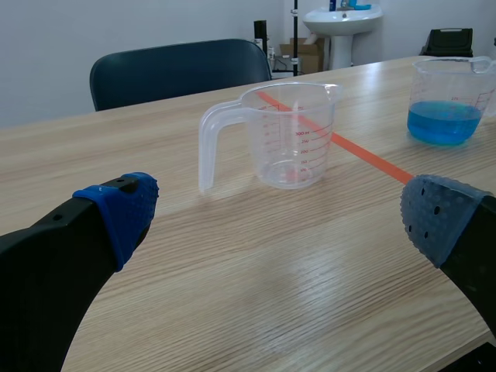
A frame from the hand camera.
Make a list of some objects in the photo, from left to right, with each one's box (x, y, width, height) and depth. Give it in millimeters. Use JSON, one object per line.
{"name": "dark blue chair", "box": [90, 40, 181, 71], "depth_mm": 675}
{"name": "clear plastic measuring cup", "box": [199, 82, 143, 110], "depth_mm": 261}
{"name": "cardboard box", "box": [280, 38, 45, 36], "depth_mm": 2418}
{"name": "white pedestal sink", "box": [303, 5, 80, 65], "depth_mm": 2049}
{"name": "blue liquid", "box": [408, 101, 75, 44], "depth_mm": 361}
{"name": "clear plastic measuring cup", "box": [408, 57, 88, 88], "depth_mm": 341}

